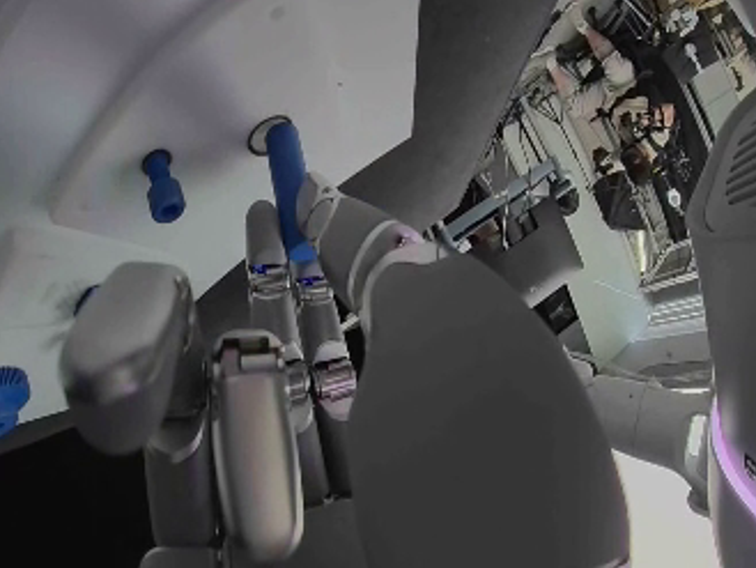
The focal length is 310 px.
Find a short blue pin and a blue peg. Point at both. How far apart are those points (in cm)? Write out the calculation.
Short blue pin: pixel (162, 185), depth ≈ 9.1 cm
Blue peg: pixel (288, 189), depth ≈ 13.0 cm
Gap in the image plane ≈ 3.8 cm
Depth gap = 13.0 - 9.1 = 3.9 cm
Distance = √(gap in the image plane² + depth gap²) = √(3.8² + 3.9²) = 5.4 cm
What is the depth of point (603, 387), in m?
0.394
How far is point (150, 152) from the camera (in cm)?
9.1
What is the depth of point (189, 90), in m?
0.082
